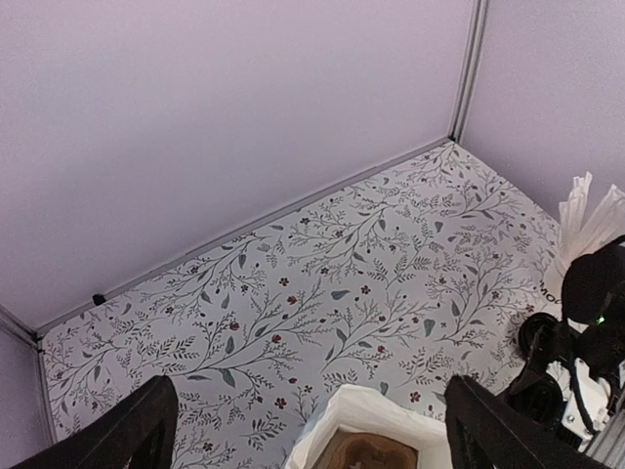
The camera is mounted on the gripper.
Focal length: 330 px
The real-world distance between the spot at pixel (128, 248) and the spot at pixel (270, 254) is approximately 0.272m.
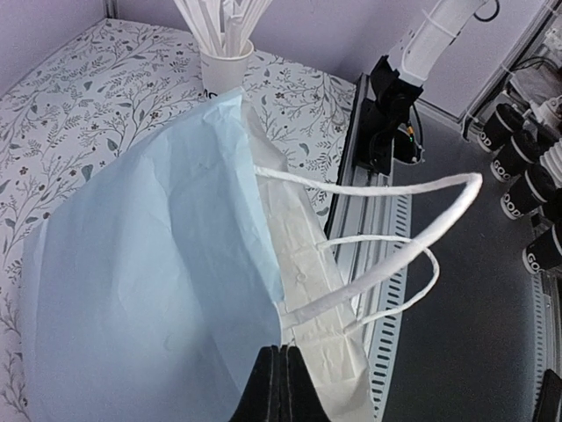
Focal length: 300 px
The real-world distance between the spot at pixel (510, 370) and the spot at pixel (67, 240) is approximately 0.620m.
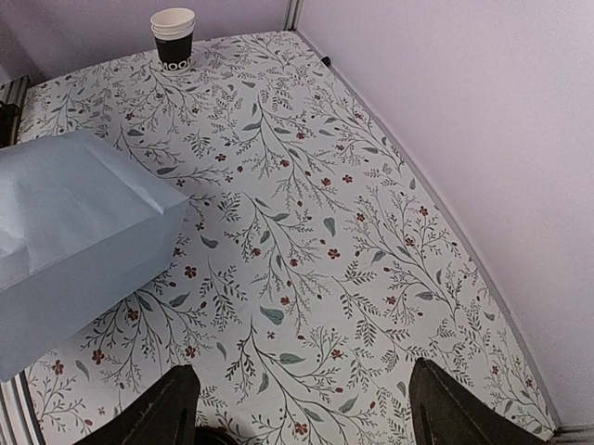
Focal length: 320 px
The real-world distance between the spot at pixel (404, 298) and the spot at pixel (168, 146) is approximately 0.442m.
